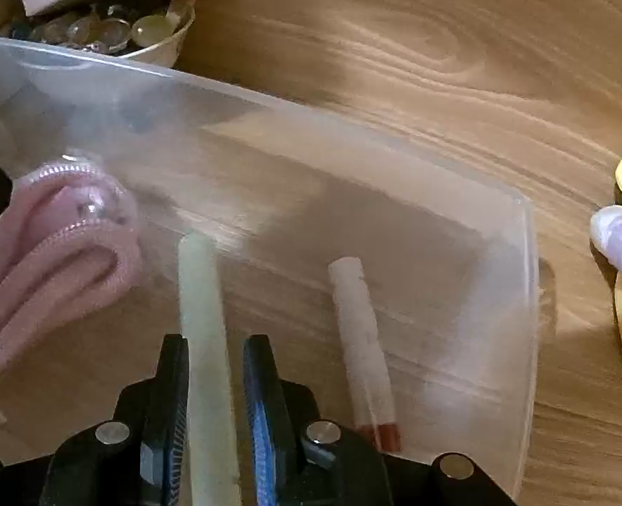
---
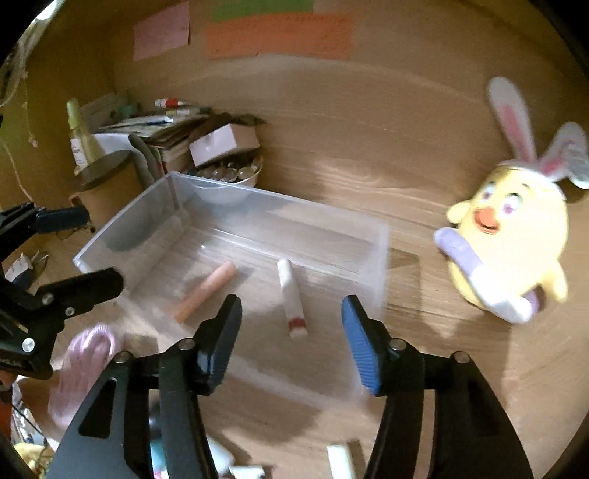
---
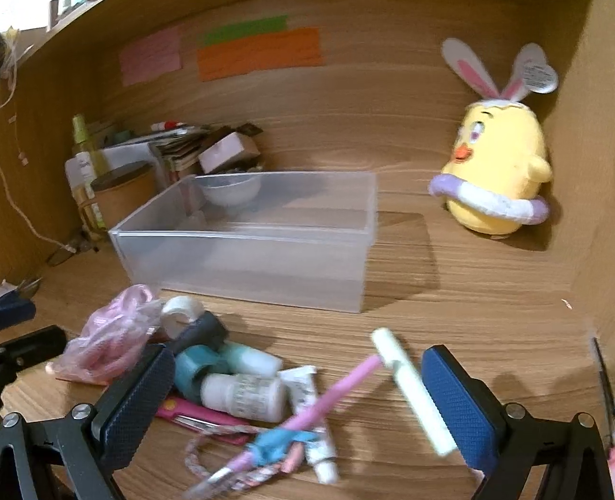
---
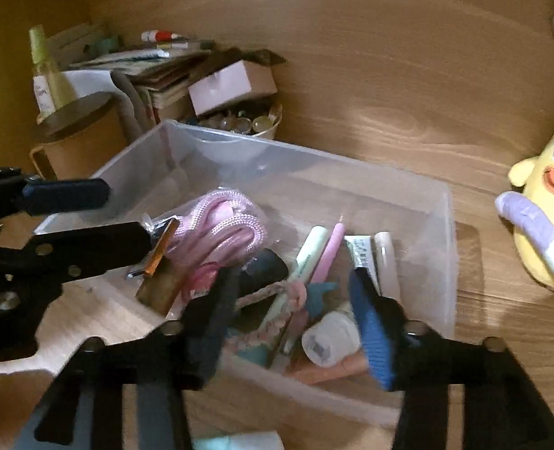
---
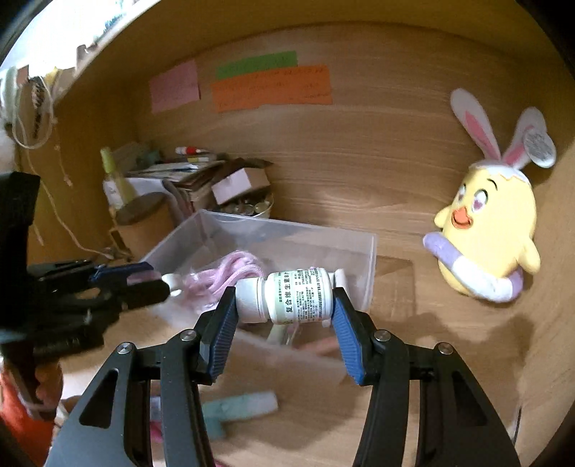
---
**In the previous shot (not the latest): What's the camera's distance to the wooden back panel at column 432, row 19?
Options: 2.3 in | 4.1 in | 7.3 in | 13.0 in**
7.3 in

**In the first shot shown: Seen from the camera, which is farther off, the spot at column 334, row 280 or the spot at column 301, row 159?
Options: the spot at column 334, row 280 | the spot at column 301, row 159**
the spot at column 334, row 280

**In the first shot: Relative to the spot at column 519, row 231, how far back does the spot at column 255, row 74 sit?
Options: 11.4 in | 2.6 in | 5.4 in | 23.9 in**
5.4 in

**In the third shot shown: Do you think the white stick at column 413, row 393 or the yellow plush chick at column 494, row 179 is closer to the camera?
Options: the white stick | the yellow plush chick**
the white stick

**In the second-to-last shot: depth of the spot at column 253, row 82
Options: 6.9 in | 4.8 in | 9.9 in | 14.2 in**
9.9 in

